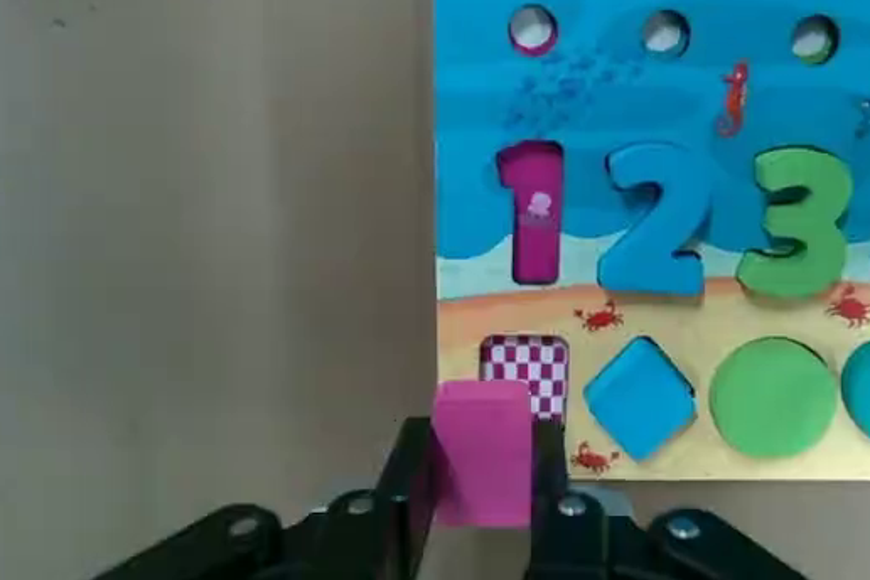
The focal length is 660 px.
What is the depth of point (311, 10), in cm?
17.0
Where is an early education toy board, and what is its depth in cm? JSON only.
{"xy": [747, 63], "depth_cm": 17.3}
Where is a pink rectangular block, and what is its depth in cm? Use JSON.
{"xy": [481, 418], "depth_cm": 15.2}
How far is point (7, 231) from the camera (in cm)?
18.0
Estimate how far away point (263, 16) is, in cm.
17.0
